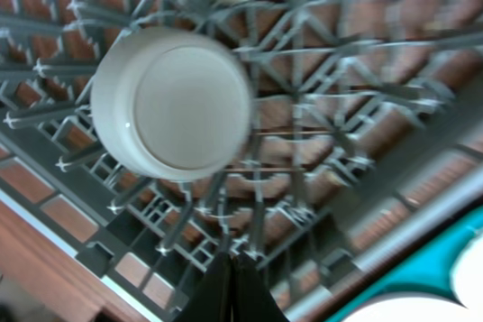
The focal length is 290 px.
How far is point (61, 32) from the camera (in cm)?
27.6
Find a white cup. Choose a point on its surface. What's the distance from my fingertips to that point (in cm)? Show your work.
Where the fingertips would meet: at (230, 266), depth: about 9.5 cm
White cup: at (173, 99), depth: about 19.3 cm
Forward = object depth - fingertip depth = 19.3 - 9.5 = 9.8 cm
Right of the fingertips: about -3.8 cm
Down from the fingertips: about -7.5 cm
Total distance = sqrt(forward^2 + right^2 + down^2) = sqrt(9.8^2 + (-3.8)^2 + (-7.5)^2) = 12.9 cm
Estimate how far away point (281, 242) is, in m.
0.314
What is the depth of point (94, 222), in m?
0.277
